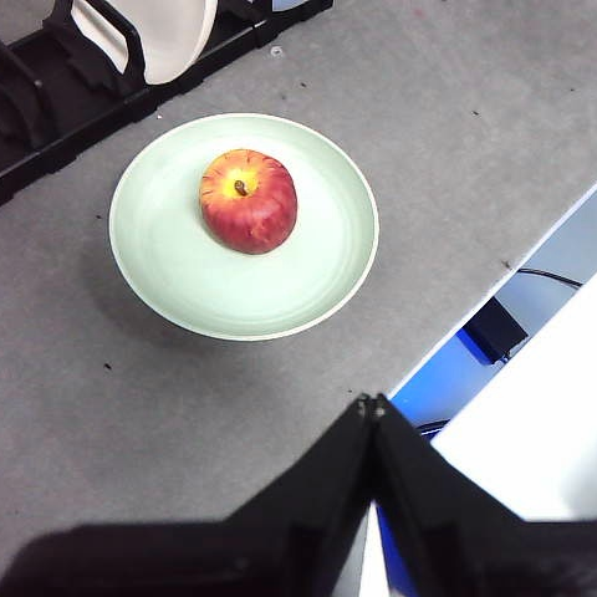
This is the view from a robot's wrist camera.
Is the green plate's width under 30 cm? Answer yes or no.
Answer: yes
The apple: how wide?
Answer: approx. 6.8 cm
How far do you reckon the green plate at (217, 291) is from the apple at (246, 192)?
Answer: approx. 8.1 cm
